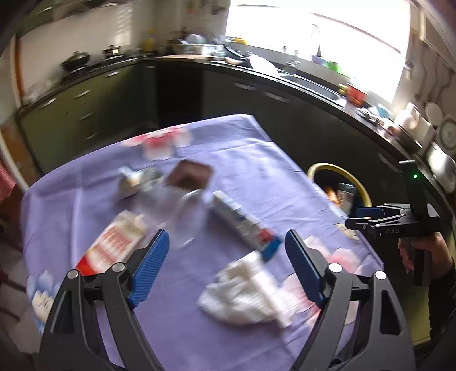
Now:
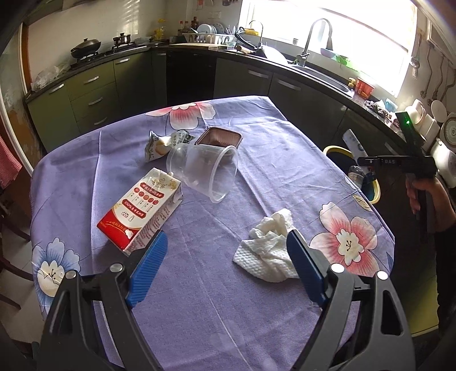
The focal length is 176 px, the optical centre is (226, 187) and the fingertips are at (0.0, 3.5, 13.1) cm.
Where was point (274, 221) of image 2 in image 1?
[240, 266]
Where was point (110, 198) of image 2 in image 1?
[87, 238]
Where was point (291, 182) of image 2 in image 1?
[266, 217]
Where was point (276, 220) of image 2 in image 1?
[242, 266]
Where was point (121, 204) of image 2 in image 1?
[94, 248]
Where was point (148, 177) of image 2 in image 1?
[117, 220]
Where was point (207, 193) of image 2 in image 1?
[173, 236]
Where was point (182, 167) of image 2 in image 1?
[151, 208]
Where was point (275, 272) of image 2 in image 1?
[240, 316]
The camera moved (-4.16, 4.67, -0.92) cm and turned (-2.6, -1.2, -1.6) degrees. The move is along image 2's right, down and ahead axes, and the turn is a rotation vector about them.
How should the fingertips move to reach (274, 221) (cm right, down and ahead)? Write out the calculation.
Match in image 1: (240, 266)
Lens distortion: too large to triangulate
Depth by eye ≈ 21.4 cm
Right of the camera ≈ 6.1 cm
Down from the camera ≈ 4.3 cm
Offset = (right, down, depth) − fingertips = (6.1, 4.3, 21.4) − (0.0, 3.5, 13.1) = (6.1, 0.8, 8.3) cm
Between the fingers? no
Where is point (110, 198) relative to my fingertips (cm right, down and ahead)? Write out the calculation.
Match in image 1: (87, 238)
Lens distortion: too large to triangulate
Depth by eye ≈ 22.5 cm
Right of the camera ≈ -17.6 cm
Down from the camera ≈ 1.7 cm
Offset = (right, down, depth) − fingertips = (-17.6, 1.7, 22.5) − (0.0, 3.5, 13.1) = (-17.6, -1.8, 9.4) cm
Between the fingers? no
